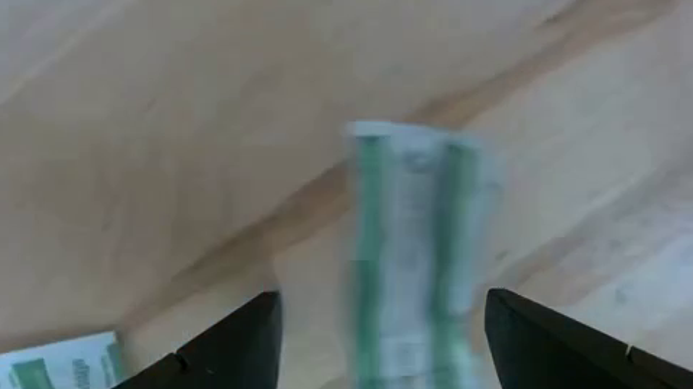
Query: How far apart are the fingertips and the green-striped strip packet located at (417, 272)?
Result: From the end effector fingertips to the green-striped strip packet located at (417, 272) it is 0.012 m.
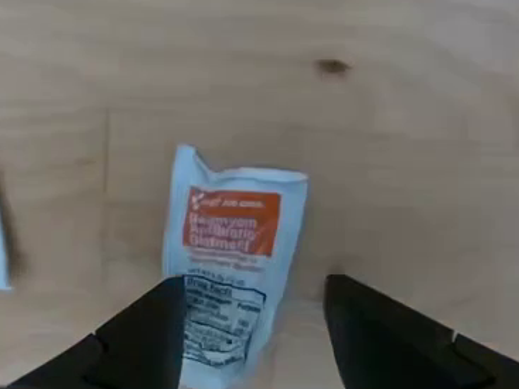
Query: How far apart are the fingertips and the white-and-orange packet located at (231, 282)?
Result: From the end effector fingertips to the white-and-orange packet located at (231, 282) it is 0.007 m.
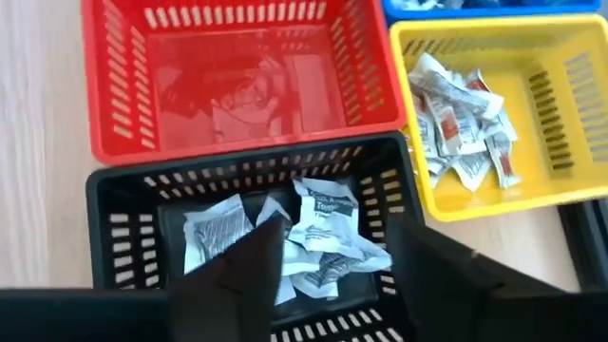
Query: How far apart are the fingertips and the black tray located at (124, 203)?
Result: From the end effector fingertips to the black tray located at (124, 203) it is 0.109 m.
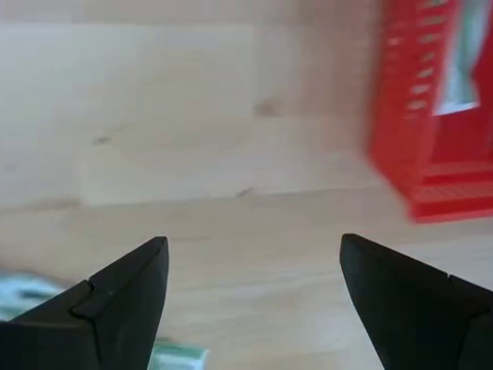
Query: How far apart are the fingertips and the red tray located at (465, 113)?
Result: From the end effector fingertips to the red tray located at (465, 113) it is 0.183 m.
